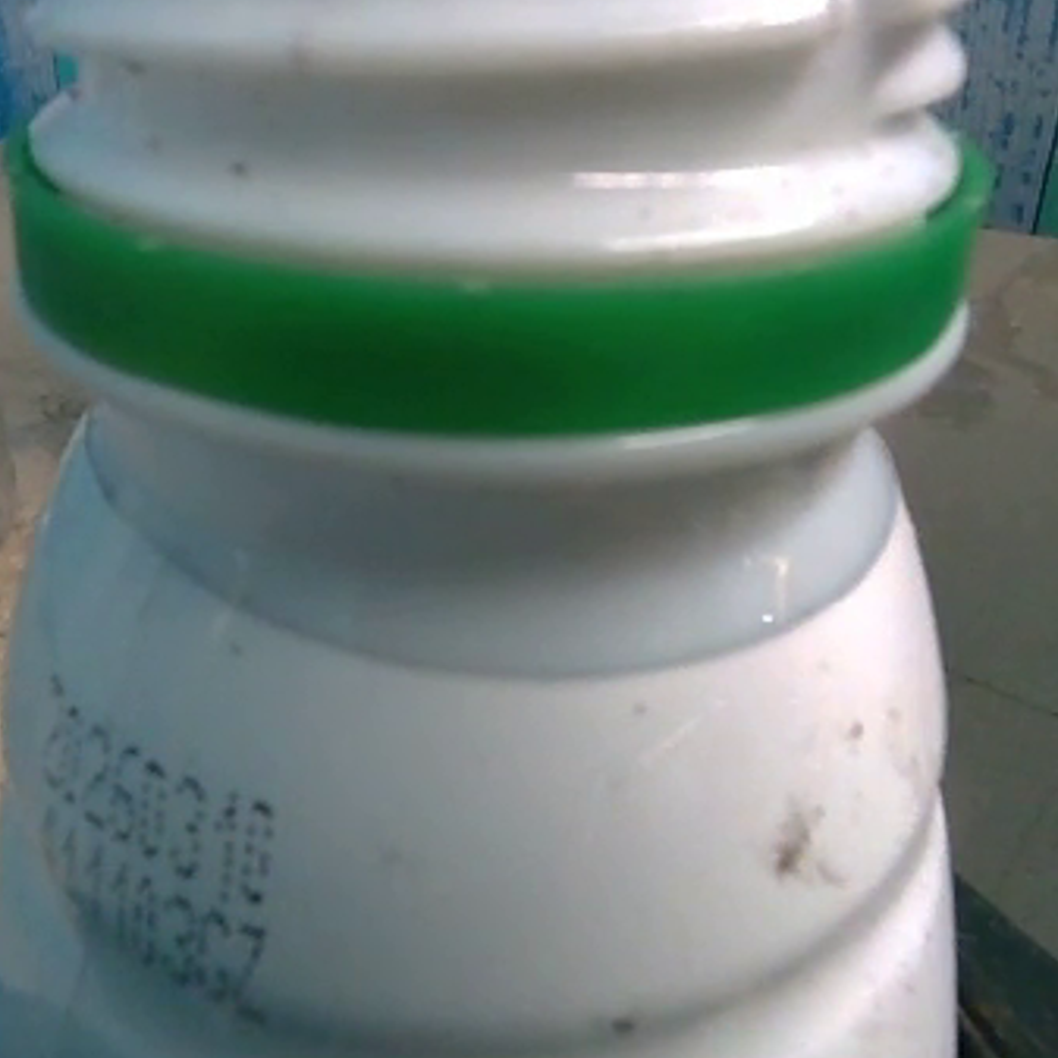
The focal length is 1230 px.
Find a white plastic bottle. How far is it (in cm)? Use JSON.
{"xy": [500, 208], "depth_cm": 5.4}
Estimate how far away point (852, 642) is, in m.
0.07
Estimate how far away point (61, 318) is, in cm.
6.1
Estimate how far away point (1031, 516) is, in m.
0.38
